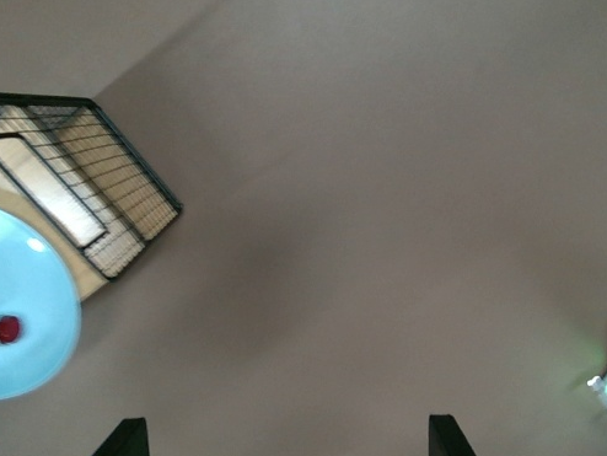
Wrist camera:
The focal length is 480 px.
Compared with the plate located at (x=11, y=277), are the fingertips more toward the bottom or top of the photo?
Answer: Bottom
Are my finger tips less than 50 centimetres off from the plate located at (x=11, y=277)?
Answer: Yes
